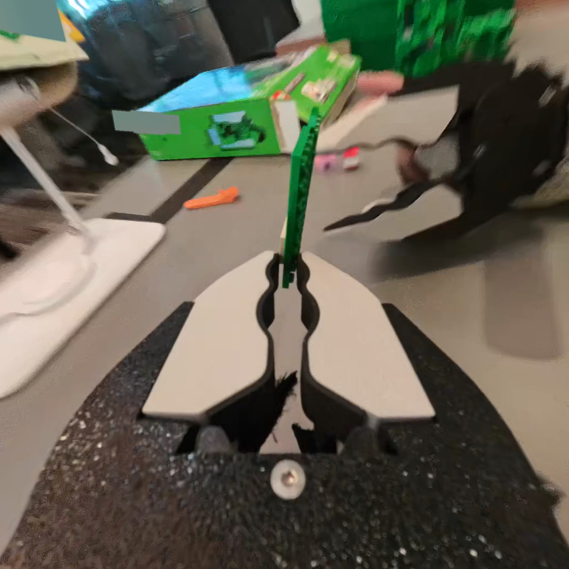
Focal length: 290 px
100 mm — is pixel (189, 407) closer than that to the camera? yes
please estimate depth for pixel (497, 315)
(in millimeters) 190 mm
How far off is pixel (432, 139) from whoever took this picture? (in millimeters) 178 mm
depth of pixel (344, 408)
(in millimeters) 67 mm
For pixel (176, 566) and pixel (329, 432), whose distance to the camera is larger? pixel (329, 432)
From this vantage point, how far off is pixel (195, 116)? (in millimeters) 420 mm
